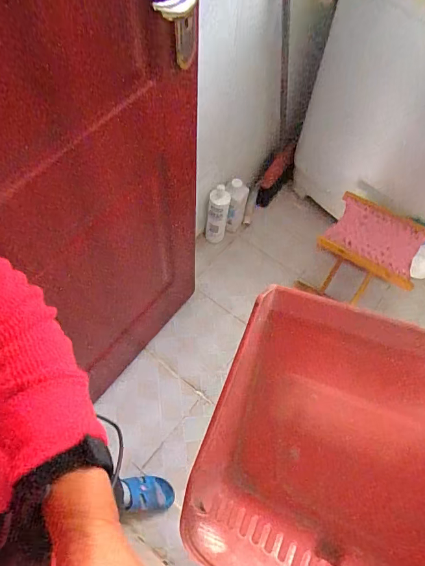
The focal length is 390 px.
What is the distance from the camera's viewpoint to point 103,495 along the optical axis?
23.6 centimetres

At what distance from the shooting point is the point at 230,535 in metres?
0.32

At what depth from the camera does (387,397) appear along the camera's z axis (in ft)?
1.12

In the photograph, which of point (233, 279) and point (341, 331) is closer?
point (341, 331)

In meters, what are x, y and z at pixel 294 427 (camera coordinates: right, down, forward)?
(0.081, 0.143, 0.373)

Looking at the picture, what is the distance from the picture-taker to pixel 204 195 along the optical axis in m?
1.41

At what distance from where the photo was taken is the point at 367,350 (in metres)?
0.35

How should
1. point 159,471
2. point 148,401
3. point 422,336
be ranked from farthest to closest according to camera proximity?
point 148,401 > point 159,471 > point 422,336

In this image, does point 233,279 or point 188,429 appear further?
point 233,279

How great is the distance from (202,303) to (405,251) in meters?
0.70

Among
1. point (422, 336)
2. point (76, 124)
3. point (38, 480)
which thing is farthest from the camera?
point (76, 124)

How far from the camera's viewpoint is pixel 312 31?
123.7 cm

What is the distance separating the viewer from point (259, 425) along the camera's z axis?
386 millimetres

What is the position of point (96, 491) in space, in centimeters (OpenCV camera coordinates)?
(-7.3, 13.2, 23.5)

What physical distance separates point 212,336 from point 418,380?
1054mm

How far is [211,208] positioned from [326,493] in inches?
46.12

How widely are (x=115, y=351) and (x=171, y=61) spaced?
3.122 feet

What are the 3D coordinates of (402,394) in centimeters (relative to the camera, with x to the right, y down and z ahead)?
(16.9, 9.9, 33.5)

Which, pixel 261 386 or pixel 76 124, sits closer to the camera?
pixel 261 386

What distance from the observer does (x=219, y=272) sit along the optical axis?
66.28 inches

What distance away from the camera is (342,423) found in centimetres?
35.3

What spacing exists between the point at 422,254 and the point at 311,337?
48.67 inches

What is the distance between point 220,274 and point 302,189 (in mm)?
479
